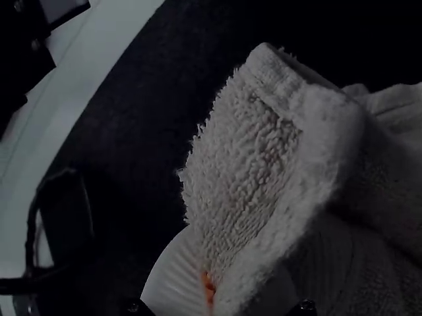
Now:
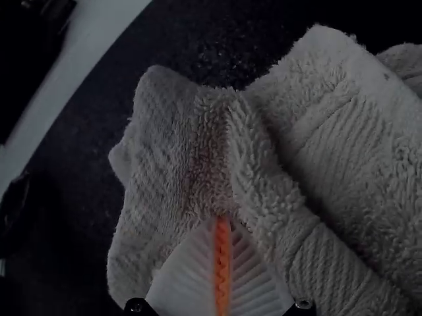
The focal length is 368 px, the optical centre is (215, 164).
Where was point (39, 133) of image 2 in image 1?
[55, 128]
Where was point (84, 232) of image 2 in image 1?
[159, 209]
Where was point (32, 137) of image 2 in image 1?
[44, 132]
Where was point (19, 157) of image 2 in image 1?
[31, 152]
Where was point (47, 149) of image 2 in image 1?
[78, 143]
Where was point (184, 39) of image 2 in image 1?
[215, 46]
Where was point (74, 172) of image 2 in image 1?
[127, 161]
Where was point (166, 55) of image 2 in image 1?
[201, 60]
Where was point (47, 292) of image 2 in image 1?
[124, 267]
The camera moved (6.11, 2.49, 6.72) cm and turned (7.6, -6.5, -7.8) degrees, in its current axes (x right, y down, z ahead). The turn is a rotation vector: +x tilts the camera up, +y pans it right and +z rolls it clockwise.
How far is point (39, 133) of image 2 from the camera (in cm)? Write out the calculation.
Same point in image 1: (55, 128)
Lens distortion: too large to triangulate
Estimated depth ≈ 41.0 cm
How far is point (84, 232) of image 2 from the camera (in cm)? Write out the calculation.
Same point in image 1: (159, 209)
Lens distortion: too large to triangulate
Estimated depth ≈ 20.5 cm
